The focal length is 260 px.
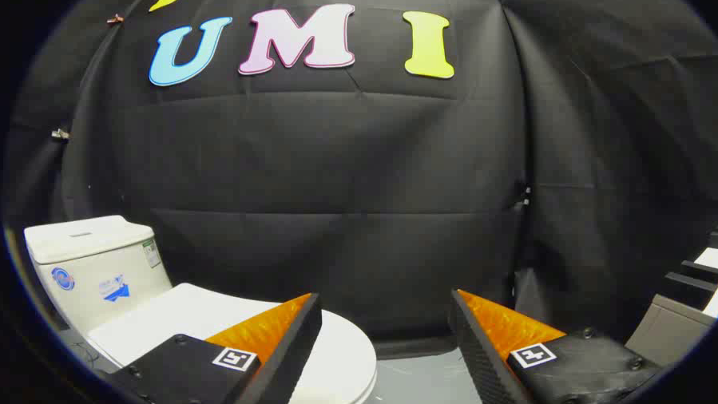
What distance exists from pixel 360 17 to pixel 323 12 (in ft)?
0.42

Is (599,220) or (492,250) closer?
(599,220)

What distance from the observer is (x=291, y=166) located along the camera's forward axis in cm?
68.9

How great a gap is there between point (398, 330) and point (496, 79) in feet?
3.29

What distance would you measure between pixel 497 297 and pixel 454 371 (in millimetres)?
356

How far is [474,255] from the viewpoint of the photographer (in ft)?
2.47

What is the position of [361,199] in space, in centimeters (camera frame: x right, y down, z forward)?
(0.6, -0.8, 70.9)

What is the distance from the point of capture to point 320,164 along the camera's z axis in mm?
694

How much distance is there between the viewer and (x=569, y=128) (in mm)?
537

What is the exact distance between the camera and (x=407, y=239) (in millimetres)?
726

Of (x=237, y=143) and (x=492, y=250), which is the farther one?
(x=492, y=250)

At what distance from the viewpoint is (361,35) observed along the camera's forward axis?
0.66m

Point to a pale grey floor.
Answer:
[420, 401]

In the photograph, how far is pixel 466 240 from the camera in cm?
74.2

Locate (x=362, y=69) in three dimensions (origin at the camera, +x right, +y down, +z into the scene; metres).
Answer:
(0.000, -0.444, 0.680)

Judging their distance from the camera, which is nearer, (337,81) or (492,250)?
(337,81)

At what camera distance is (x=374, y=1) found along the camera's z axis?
641mm

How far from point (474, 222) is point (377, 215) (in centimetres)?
29.9
